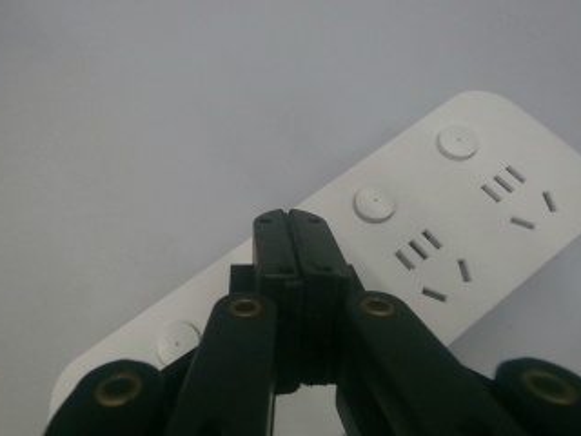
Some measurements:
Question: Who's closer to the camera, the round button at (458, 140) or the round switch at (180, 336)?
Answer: round switch

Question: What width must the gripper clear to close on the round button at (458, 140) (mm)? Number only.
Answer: 15

